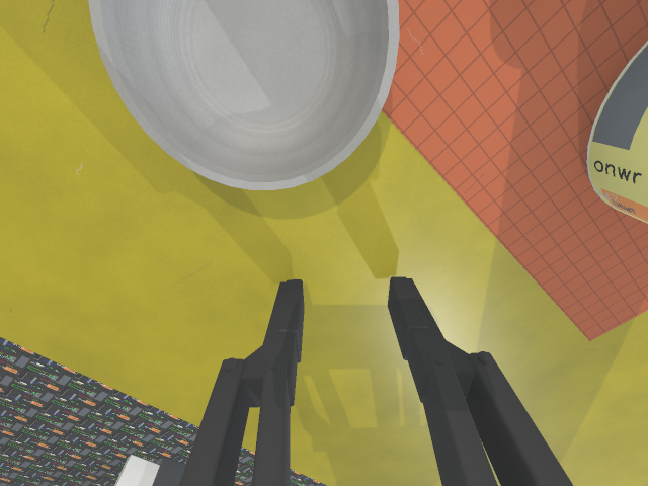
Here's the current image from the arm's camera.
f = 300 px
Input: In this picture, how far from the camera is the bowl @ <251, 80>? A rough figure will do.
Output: About 104 mm
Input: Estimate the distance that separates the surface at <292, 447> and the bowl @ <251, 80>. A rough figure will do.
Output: About 253 mm
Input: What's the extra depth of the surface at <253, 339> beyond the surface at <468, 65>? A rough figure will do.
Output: About 66 mm
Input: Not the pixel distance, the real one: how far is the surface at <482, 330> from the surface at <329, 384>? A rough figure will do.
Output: About 101 mm
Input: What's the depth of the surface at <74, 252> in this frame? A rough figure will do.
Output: About 140 mm
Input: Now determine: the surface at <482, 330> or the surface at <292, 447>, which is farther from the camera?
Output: The surface at <292, 447>
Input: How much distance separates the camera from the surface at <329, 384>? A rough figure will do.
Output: About 196 mm
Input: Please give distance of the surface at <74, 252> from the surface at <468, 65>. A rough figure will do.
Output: About 186 mm
